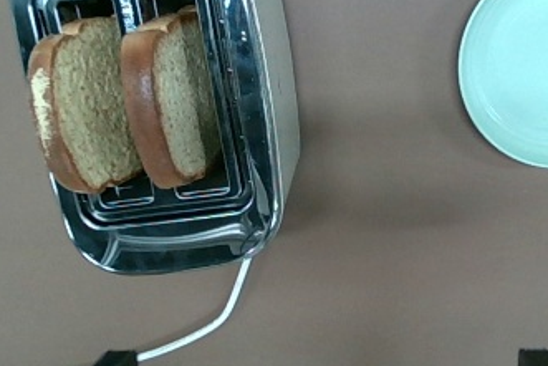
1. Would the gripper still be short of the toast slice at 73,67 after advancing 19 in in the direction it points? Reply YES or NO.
NO
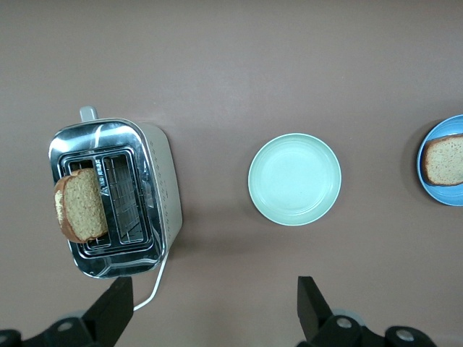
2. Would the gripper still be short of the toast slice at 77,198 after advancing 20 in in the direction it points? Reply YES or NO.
NO
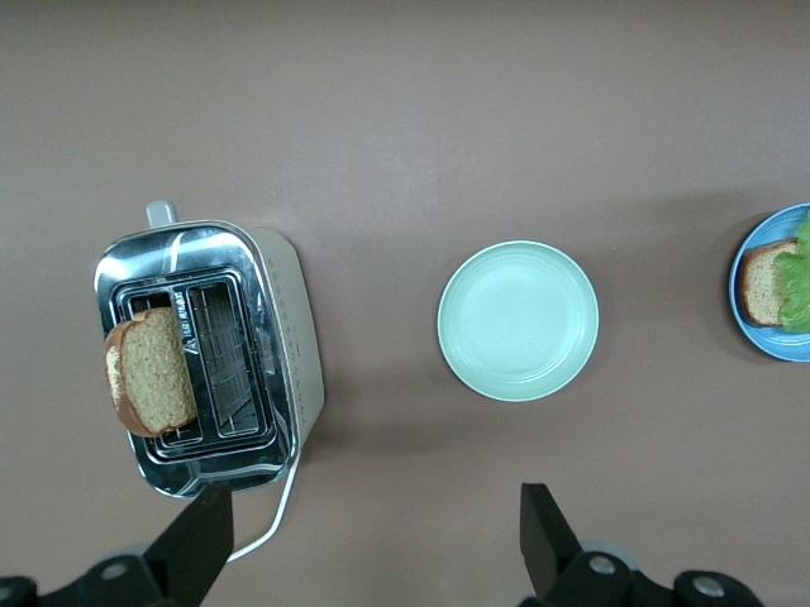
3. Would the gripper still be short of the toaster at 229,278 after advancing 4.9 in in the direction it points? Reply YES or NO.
YES
